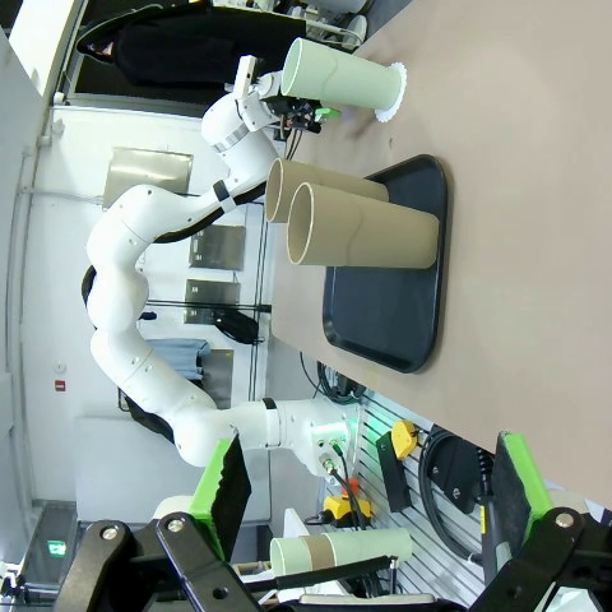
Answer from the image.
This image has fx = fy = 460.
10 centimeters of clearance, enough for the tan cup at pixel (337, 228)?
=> yes
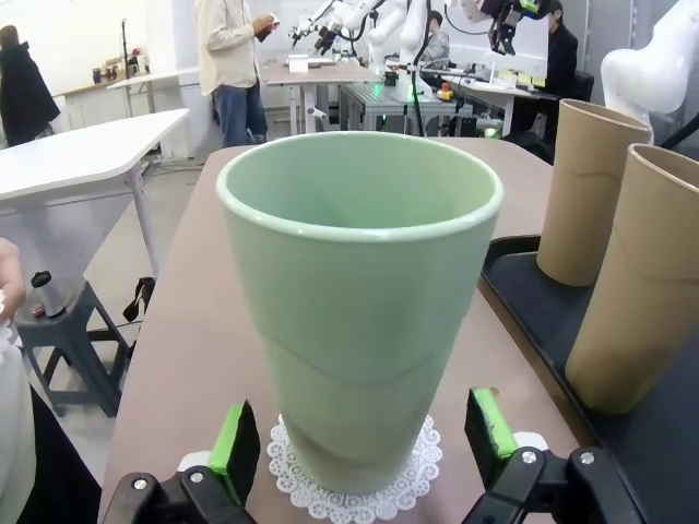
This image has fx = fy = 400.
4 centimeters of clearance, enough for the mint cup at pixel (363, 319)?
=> no
